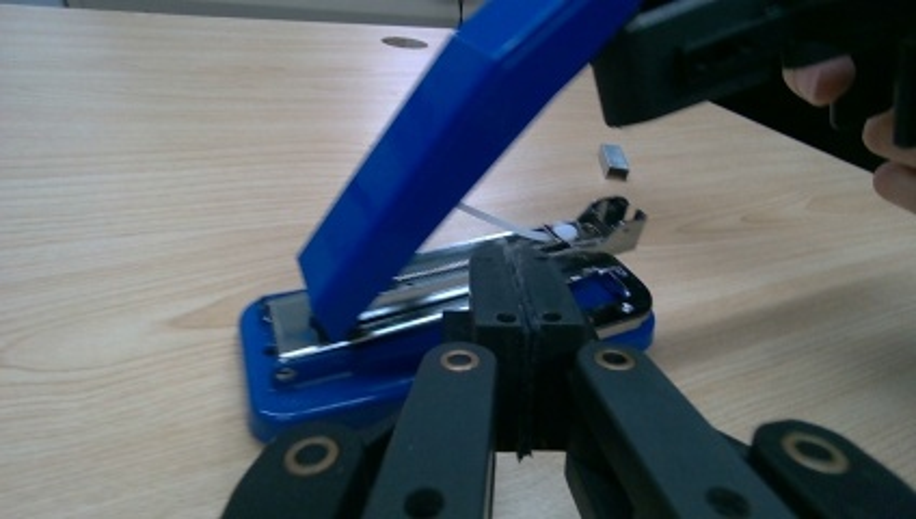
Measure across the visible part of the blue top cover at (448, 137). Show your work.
Actual size ≈ 2.5 cm
Edges: (407, 100), (484, 170)
Apparent size = √((484 − 407)² + (170 − 100)²) = 104 px
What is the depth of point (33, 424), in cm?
11.5
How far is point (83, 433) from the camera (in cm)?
11.5
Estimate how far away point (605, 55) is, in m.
0.111
